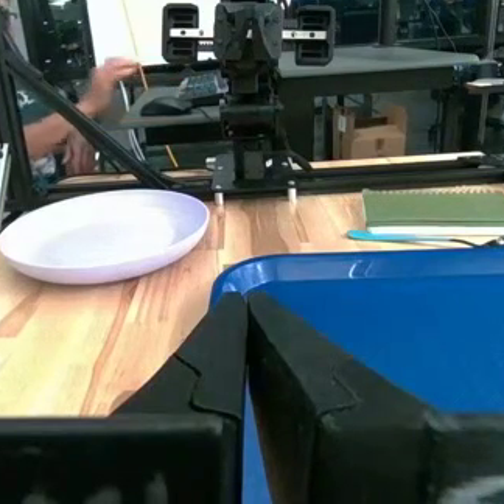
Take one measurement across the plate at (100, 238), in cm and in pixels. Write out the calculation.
True size ≈ 23.0 cm
Edge pixels: (3, 254), (207, 220)
Apparent size = √((207 − 3)² + (254 − 220)²) = 207 px
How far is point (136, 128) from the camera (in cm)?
109.2
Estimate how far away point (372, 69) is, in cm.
105.5
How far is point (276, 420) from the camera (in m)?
0.079
